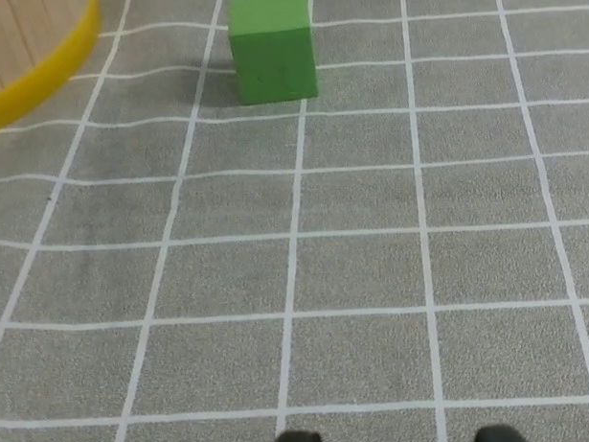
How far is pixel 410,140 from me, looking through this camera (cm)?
In camera coordinates, pixel 410,140 has a depth of 33.4 cm.
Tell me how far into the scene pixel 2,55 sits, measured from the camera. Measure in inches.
From the lens, pixel 2,55 is about 14.0 in away.
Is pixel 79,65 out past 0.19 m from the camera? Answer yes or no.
yes
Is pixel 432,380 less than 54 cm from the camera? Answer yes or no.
yes
